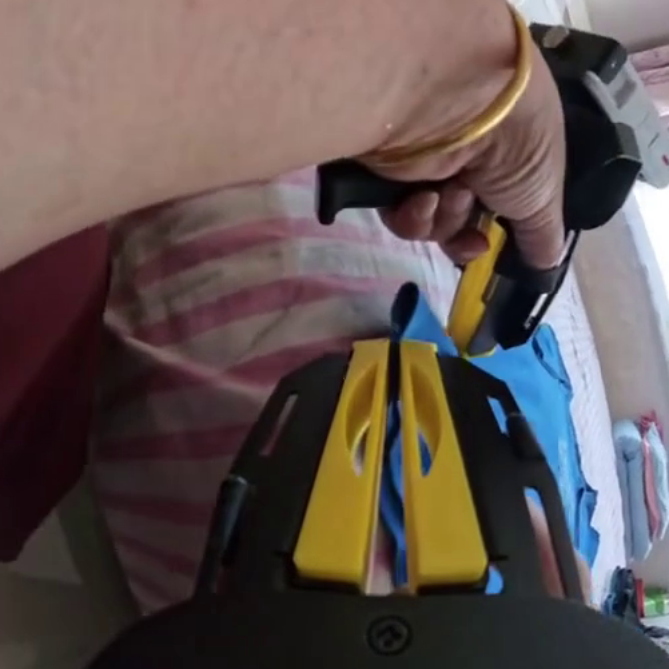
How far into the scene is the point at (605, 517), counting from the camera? 96.0 centimeters
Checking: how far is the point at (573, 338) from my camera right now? 115.4 centimeters
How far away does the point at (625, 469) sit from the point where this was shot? 150.8 centimeters
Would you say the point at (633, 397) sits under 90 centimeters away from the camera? No
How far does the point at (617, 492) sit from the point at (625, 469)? 28.3 centimeters
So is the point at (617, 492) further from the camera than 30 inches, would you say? Yes
